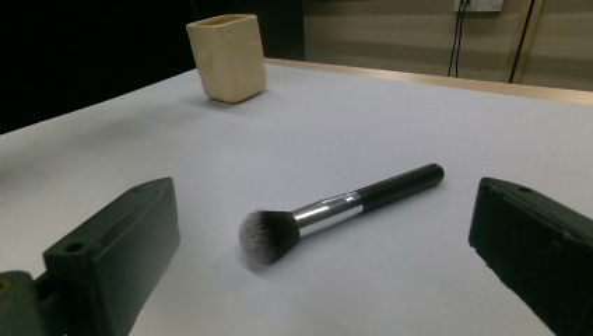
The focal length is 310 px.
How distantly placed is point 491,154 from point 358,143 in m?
0.119

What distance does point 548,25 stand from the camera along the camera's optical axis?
1.124 metres

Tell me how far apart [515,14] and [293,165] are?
1334mm

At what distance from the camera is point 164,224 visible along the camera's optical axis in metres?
0.077

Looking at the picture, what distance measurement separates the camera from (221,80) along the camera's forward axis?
42.5 cm

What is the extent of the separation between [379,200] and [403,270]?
55 millimetres

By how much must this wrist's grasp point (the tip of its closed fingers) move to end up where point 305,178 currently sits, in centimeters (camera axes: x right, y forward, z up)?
(0.0, 16.0, -0.3)

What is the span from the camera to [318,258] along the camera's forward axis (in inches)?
7.83

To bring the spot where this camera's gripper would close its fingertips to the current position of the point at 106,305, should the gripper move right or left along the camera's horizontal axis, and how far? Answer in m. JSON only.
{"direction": "left", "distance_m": 0.045}

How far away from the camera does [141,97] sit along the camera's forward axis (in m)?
0.533

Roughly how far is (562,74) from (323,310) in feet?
4.898

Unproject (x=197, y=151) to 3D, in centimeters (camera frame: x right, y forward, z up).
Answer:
(-10.9, 33.8, 1.7)

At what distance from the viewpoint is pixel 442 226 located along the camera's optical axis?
20.8 centimetres

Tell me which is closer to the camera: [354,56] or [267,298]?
[267,298]

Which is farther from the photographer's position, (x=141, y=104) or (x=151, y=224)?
(x=141, y=104)

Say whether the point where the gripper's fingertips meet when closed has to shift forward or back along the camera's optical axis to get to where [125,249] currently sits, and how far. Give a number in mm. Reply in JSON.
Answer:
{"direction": "back", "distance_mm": 50}

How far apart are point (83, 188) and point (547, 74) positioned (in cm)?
155.5

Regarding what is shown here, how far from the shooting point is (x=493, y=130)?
0.302 m

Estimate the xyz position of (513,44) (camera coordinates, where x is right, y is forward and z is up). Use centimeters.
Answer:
(86.7, 119.7, 49.0)

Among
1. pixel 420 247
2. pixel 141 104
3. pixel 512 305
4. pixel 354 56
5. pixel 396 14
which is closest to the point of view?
pixel 512 305

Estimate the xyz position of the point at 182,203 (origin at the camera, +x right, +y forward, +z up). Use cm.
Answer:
(-9.8, 26.3, -3.2)

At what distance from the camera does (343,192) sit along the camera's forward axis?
0.251m

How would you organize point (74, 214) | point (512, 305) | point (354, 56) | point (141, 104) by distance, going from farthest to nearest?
1. point (354, 56)
2. point (141, 104)
3. point (74, 214)
4. point (512, 305)

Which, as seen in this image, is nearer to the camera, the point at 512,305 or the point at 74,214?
the point at 512,305

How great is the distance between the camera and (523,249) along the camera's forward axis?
0.070 meters

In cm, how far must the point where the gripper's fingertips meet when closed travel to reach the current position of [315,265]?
9.9

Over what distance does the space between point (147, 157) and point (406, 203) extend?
0.277 m
